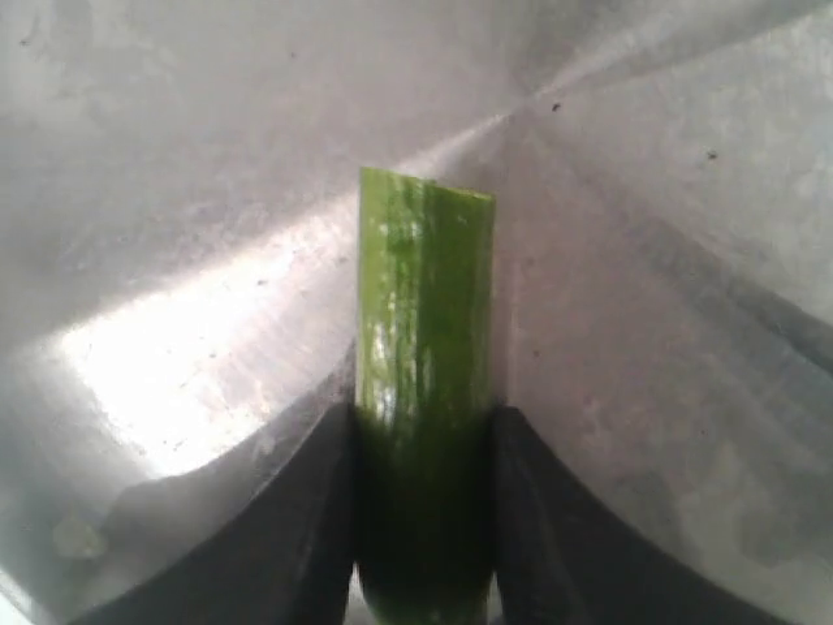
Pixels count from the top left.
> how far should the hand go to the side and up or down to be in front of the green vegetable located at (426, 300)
0.0 centimeters right; 3.3 centimeters up
